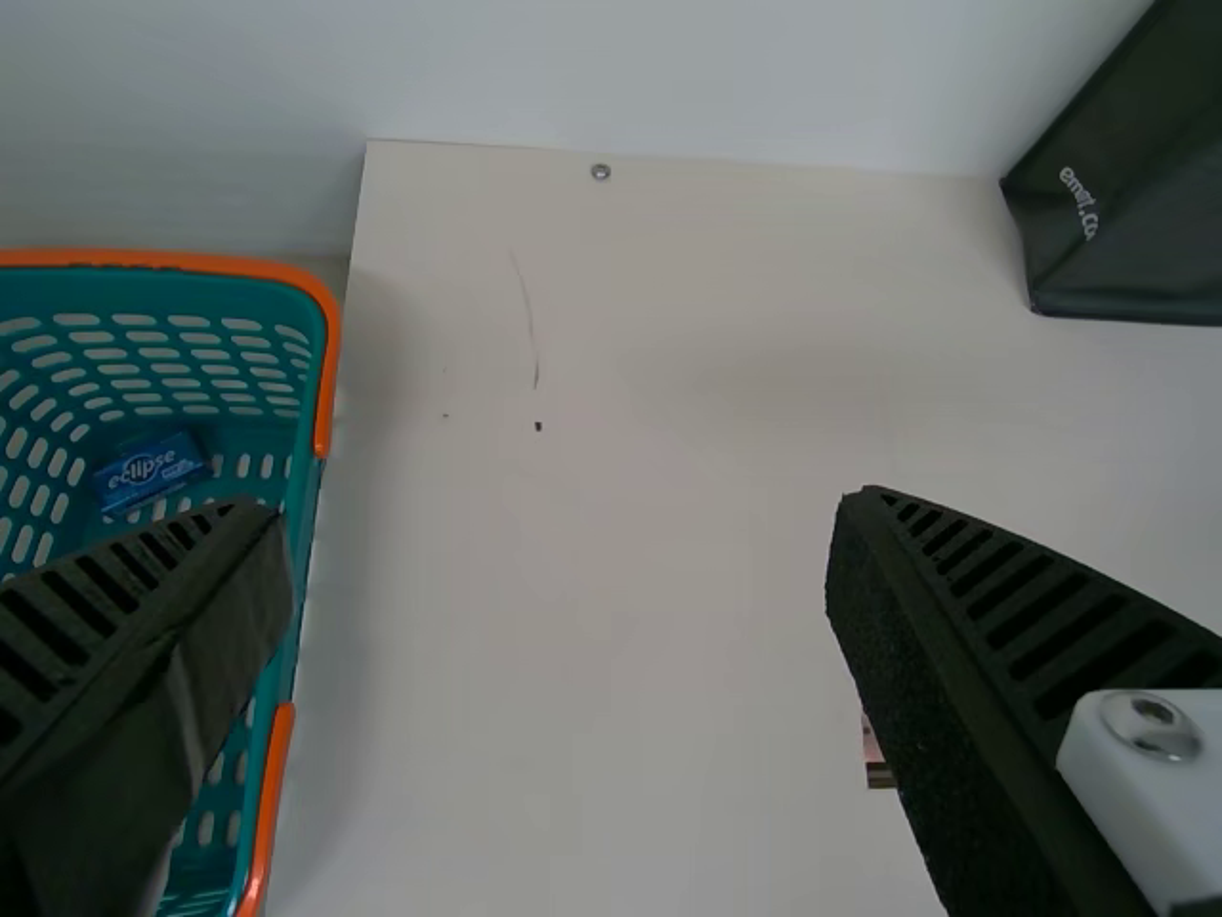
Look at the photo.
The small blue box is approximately 4.1 centimeters in width.
